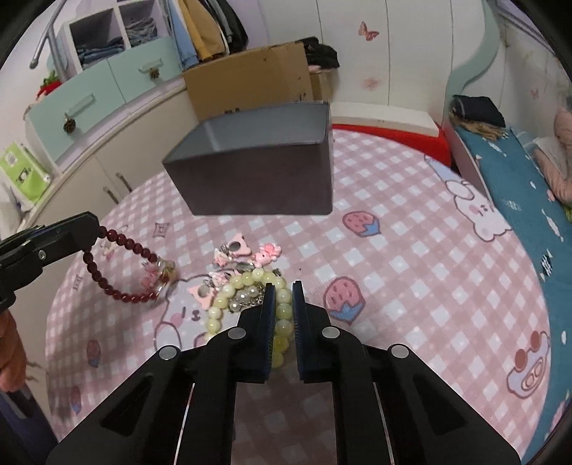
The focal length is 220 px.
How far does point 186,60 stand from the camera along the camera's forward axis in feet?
2.352

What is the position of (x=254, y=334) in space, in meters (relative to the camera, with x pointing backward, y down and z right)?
(-0.082, 0.039, -0.011)

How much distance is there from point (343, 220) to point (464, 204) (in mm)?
130

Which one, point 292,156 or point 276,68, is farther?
point 276,68

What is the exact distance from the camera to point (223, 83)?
0.673 metres

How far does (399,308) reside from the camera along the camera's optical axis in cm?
12.2

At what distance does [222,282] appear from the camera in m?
0.154

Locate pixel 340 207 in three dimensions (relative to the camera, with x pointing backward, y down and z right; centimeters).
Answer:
(-18.5, -2.6, 5.0)

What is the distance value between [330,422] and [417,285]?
10.3 centimetres

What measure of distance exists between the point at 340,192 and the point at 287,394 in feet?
0.553

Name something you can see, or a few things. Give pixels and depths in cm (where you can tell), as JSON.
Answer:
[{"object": "yellow bracelet", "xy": [250, 289]}, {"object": "grey box", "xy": [261, 171], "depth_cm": 15.8}, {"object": "red bracelet", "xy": [124, 268]}, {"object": "desk", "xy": [429, 279], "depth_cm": 12.8}]

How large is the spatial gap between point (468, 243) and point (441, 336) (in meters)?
0.086

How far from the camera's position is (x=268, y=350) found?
2.91 inches

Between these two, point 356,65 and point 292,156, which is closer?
point 292,156

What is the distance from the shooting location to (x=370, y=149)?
0.236 metres

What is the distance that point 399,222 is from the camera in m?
0.163

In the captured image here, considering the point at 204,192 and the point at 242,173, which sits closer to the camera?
the point at 242,173

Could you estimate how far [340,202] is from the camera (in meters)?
0.189
